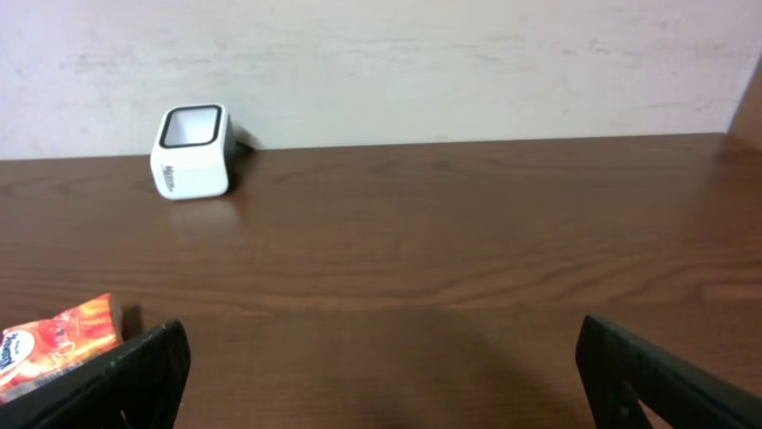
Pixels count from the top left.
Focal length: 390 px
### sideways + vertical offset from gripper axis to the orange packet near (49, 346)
left by 23.0 centimeters and down by 12.5 centimeters

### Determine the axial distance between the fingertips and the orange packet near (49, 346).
13.1 centimeters

